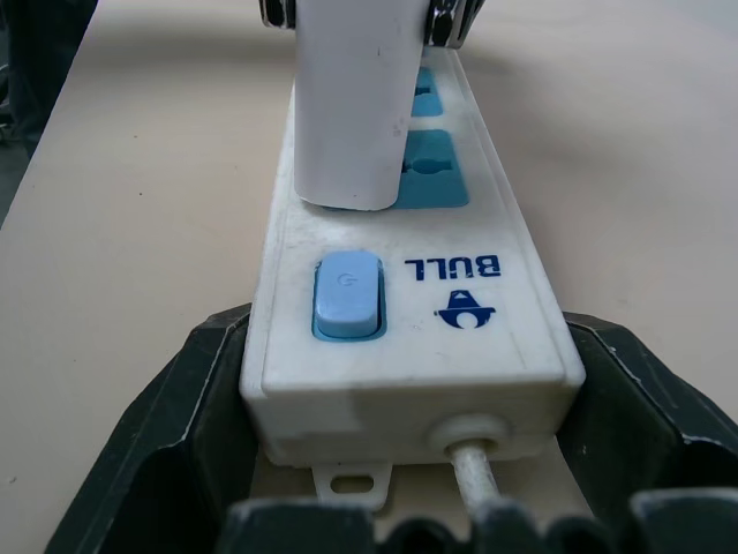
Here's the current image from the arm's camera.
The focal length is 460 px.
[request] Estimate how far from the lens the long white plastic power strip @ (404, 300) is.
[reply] 8.1 centimetres
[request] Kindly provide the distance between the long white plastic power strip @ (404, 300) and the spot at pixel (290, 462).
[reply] 3.6 centimetres
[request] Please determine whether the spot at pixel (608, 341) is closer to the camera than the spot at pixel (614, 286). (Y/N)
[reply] Y
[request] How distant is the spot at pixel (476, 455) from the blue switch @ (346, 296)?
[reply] 3.4 centimetres
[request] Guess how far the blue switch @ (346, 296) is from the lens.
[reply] 7.7 centimetres
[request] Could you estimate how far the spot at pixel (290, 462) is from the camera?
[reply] 8.3 centimetres
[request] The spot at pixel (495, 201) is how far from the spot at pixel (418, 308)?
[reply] 3.4 centimetres
